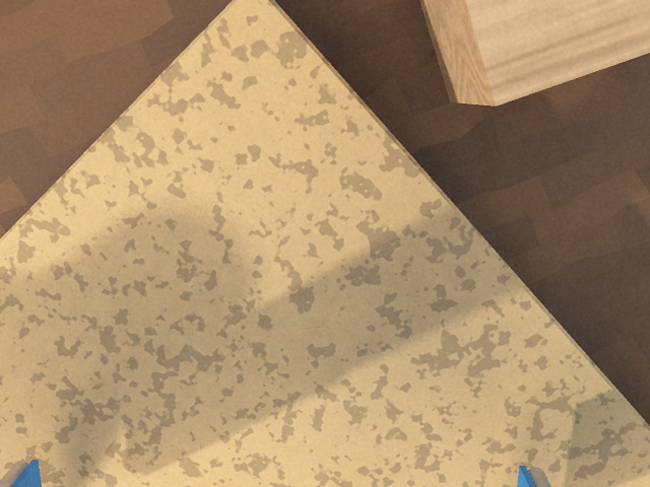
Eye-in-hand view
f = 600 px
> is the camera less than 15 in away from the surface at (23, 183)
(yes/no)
Yes
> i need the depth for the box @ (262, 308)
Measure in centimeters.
13.0 cm
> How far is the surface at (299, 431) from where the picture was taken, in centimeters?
13.7 cm
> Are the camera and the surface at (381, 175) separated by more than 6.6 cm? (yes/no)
Yes
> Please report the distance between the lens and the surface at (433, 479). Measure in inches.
5.4 in
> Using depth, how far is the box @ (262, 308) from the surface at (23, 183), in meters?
0.070 m
